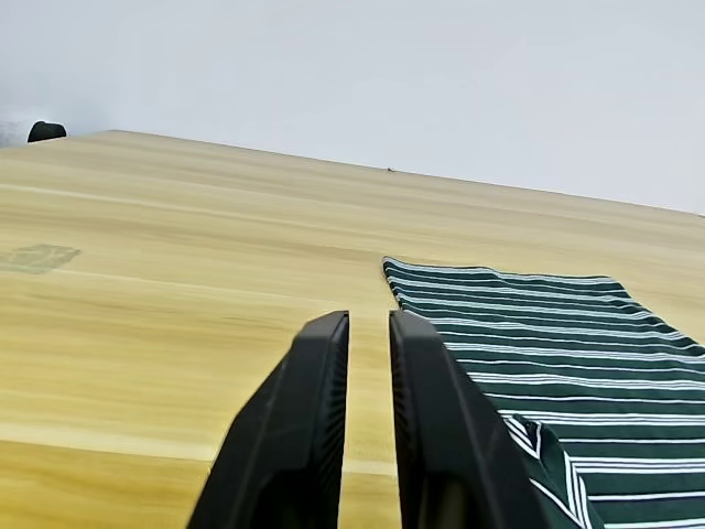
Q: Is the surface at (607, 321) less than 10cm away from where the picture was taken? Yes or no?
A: No.
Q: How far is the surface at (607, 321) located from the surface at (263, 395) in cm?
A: 38.7
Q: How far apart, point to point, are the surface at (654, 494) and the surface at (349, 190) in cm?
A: 52.4
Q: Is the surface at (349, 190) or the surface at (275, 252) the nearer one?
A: surface at (275, 252)
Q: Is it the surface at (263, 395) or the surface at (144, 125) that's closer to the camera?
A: surface at (263, 395)
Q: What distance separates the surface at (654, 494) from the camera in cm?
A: 17.8
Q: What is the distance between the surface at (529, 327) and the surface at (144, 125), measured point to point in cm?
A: 84.0
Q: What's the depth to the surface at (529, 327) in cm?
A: 30.6
